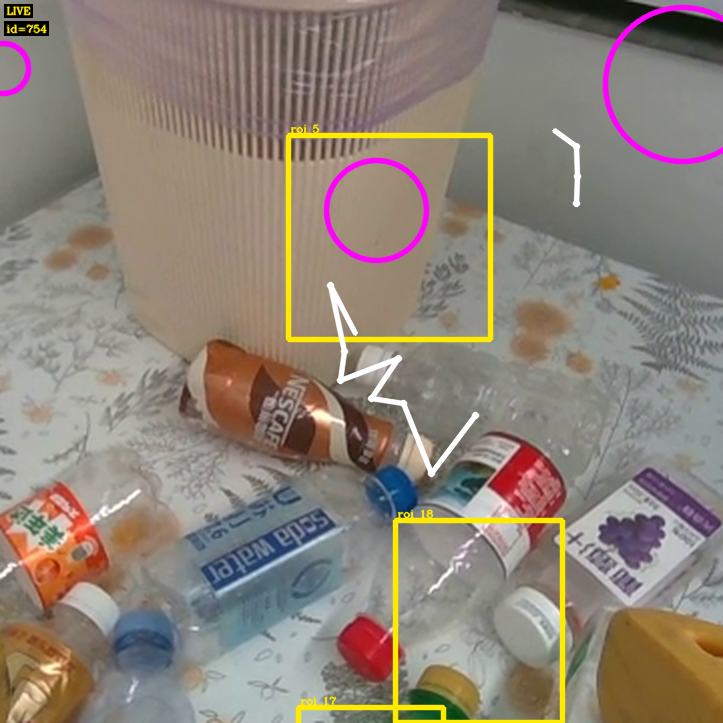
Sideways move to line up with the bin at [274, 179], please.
0.5in to the left.

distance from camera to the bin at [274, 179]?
About 17.3in.

